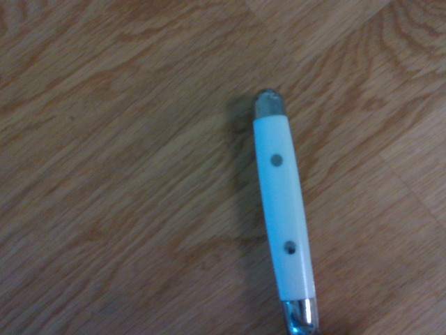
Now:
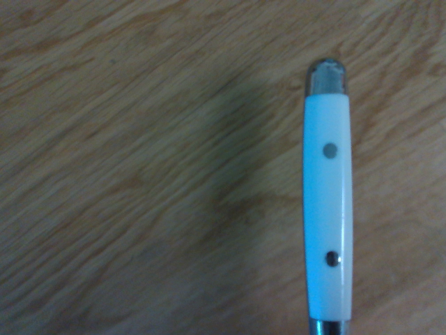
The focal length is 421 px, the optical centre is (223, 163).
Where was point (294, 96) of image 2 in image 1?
[240, 139]
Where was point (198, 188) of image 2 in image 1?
[154, 235]
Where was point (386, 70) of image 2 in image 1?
[323, 109]
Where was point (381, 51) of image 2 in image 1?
[317, 92]
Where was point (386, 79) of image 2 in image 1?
[324, 118]
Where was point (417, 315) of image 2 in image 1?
out of view
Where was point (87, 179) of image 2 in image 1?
[47, 234]
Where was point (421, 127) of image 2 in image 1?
[361, 161]
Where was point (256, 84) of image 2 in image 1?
[203, 132]
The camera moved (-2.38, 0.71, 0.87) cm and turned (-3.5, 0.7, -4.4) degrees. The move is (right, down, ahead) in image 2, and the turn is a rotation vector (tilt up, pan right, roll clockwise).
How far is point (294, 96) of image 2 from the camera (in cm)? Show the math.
Match in image 1: (240, 139)
Lens distortion: small
Without the rotation = (240, 139) rotated by (3.5, -0.7, 4.4) degrees = (238, 114)
Disparity in x = 238 - 294 = -56 px
Pixels from centre = 238 - 223 = 15 px
Depth = (focal length * move right - pixels from centre * move ahead) / disparity = (421 * (-2.38) - 15 * 0.87) / (-56) = (-1001.98 - 13.05) / (-56) = -1015.03 / (-56) = 18.1 cm
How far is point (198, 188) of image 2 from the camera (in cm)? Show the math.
Match in image 1: (154, 235)
Lens distortion: small
Without the rotation = (154, 235) rotated by (3.5, -0.7, 4.4) degrees = (145, 203)
Disparity in x = 145 - 198 = -53 px
Pixels from centre = 145 - 223 = -78 px
Depth = (focal length * move right - pixels from centre * move ahead) / disparity = (421 * (-2.38) - (-78) * 0.87) / (-53) = (-1001.98 - (-67.86)) / (-53) = -934.12 / (-53) = 17.6 cm
